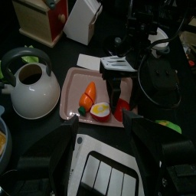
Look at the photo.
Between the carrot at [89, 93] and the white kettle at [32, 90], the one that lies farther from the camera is the carrot.
